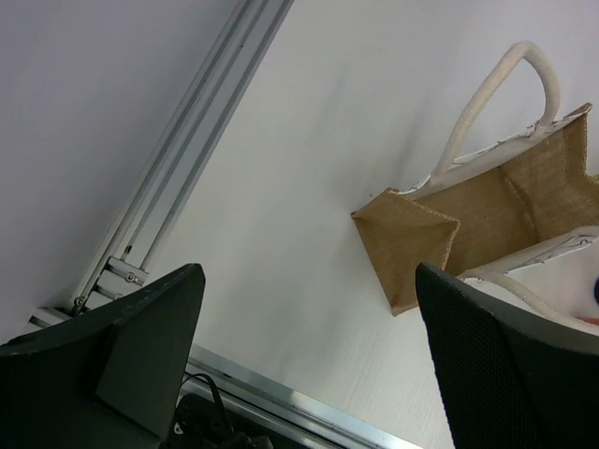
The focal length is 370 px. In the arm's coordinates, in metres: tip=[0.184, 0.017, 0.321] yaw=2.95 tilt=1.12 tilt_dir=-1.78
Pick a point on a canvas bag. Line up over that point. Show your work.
Canvas bag: at (508, 196)
Going straight down, the gripper lands at: (300, 304)
Offset right in the picture ≈ 0.270 m
Offset up in the picture ≈ 0.136 m
Picture right, in the arm's axes = (cos(yaw), sin(yaw)) = (cos(2.95), sin(2.95)) = (-0.982, 0.190)
Picture up, in the arm's axes = (-sin(yaw), cos(yaw)) = (-0.190, -0.982)
Move = offset right × picture right + offset up × picture up = 0.270 × (-0.982, 0.190) + 0.136 × (-0.190, -0.982) = (-0.291, -0.082) m
Goal = tip + move = (0.184, 0.017) + (-0.291, -0.082) = (-0.107, -0.065) m
Length of the move = √((-0.291)² + (-0.082)²) = 0.302 m
Already lined up (within 0.02 m)? 0.302 ≥ 0.02, so no
